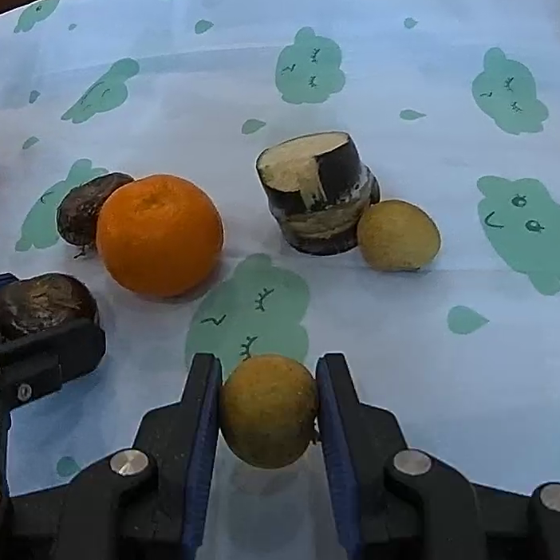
1. If this photo were flipped vertically, which side would the orange located at (159, 236) be on, left or right?
A: right
B: left
B
2. If the orange located at (159, 236) tows the small yellowish fruit located at (397, 236) behind it, which way is the pair heading in the image, left or right?
A: left
B: right
A
3. In photo terms, if a rope tied to the small yellowish fruit located at (397, 236) is pulled leftwards, does the small yellowish fruit located at (397, 236) move away from the centre or toward the centre?
A: away from the centre
B: toward the centre
B
